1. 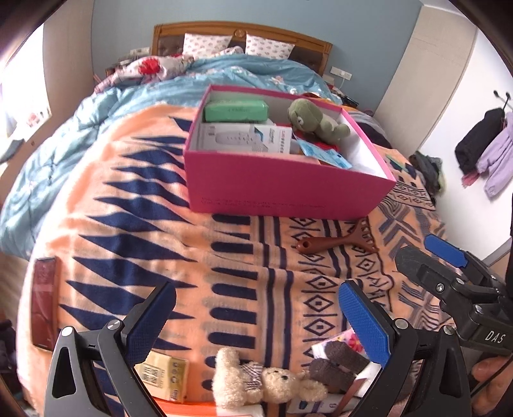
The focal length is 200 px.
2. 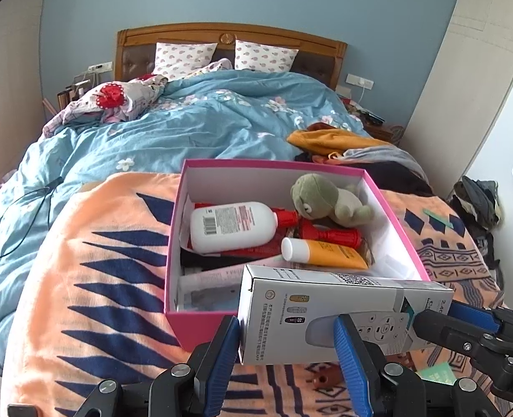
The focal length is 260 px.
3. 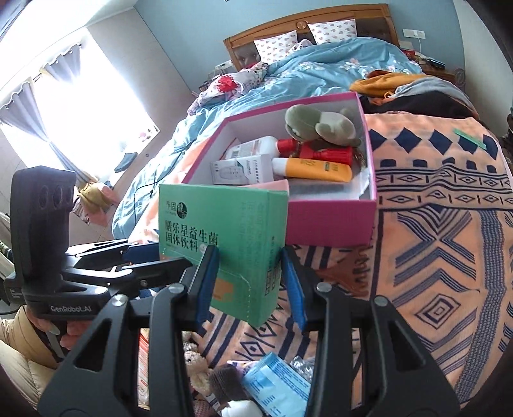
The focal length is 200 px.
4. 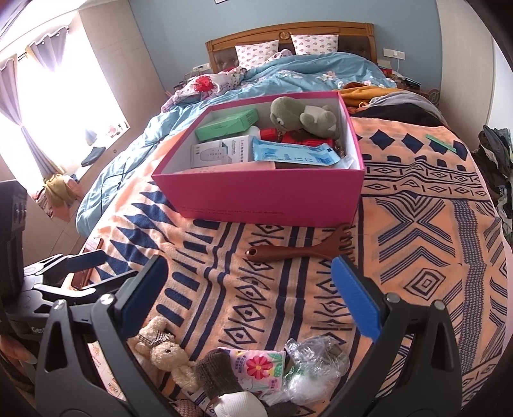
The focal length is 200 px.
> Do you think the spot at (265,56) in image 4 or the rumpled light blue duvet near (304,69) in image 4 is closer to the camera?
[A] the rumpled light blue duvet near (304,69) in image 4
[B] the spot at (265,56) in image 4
[A] the rumpled light blue duvet near (304,69) in image 4
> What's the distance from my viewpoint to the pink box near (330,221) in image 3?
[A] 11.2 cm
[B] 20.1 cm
[B] 20.1 cm
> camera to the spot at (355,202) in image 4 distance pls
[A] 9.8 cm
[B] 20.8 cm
[B] 20.8 cm
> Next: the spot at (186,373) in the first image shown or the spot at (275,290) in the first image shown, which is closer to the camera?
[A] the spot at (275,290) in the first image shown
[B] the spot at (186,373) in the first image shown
[B] the spot at (186,373) in the first image shown
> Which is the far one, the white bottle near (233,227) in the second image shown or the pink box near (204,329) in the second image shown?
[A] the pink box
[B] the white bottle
[B] the white bottle
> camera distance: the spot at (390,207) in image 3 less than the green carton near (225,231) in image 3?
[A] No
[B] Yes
[A] No
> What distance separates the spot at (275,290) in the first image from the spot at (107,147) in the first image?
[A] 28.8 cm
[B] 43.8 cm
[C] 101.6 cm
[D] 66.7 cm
[B] 43.8 cm
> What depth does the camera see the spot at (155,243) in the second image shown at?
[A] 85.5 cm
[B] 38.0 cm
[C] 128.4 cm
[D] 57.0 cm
[B] 38.0 cm
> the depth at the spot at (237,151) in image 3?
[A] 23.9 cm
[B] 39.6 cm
[B] 39.6 cm
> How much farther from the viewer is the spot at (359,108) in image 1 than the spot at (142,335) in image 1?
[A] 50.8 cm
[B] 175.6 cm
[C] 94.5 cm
[B] 175.6 cm
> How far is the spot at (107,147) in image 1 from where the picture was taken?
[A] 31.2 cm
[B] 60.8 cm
[A] 31.2 cm
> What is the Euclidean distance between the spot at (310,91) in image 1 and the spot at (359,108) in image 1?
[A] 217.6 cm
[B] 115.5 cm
[B] 115.5 cm
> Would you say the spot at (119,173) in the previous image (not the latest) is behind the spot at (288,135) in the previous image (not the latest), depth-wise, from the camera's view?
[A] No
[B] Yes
[B] Yes
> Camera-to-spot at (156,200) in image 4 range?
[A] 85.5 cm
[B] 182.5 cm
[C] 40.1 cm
[C] 40.1 cm
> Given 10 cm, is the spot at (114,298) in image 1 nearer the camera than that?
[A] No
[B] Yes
[A] No
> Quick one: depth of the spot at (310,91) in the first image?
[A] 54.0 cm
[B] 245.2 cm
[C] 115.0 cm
[C] 115.0 cm
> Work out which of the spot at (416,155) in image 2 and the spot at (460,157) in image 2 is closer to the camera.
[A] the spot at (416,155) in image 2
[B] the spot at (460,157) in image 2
[B] the spot at (460,157) in image 2
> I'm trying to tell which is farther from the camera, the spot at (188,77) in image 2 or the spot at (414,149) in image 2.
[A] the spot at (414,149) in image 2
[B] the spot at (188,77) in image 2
[A] the spot at (414,149) in image 2
